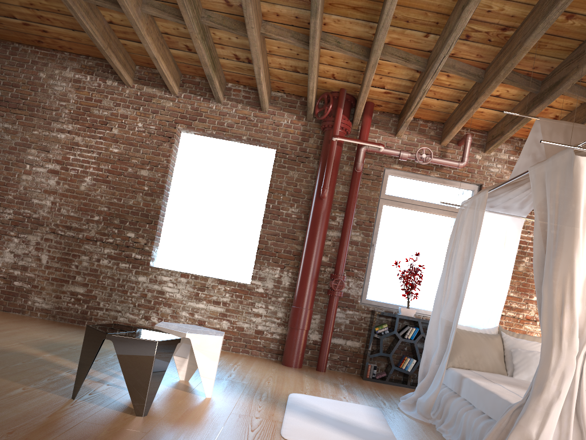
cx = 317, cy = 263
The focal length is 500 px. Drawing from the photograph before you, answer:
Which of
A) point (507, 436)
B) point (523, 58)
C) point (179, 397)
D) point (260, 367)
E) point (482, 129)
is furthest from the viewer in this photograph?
point (482, 129)

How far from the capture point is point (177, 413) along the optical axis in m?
3.40

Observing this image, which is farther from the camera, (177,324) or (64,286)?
(64,286)

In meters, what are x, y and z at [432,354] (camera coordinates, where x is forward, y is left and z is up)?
(5.08, -1.16, -0.91)

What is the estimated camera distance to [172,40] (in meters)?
5.64

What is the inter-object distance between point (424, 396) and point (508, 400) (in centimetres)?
128

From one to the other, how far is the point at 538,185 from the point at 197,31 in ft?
11.4

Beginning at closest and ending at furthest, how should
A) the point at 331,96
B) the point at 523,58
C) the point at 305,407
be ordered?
the point at 305,407
the point at 523,58
the point at 331,96

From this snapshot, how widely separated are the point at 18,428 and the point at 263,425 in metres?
1.48

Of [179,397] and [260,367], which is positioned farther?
[260,367]

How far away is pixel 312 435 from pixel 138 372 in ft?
4.01

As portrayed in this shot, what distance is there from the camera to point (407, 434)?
3.94 meters

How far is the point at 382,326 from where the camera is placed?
241 inches

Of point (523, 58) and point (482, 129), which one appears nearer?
point (523, 58)

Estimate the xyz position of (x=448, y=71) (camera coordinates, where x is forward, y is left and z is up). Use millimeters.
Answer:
(5016, -1291, 1909)

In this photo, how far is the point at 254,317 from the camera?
6.38 meters

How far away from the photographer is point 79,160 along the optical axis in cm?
640

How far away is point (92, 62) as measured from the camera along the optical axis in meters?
6.46

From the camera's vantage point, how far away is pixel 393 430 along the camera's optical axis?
3.98 metres

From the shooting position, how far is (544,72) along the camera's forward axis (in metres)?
4.93

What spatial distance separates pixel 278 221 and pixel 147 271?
1772 millimetres

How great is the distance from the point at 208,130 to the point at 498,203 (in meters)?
3.67

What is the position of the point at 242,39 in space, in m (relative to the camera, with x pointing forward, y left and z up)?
(5.35, 0.81, 2.37)
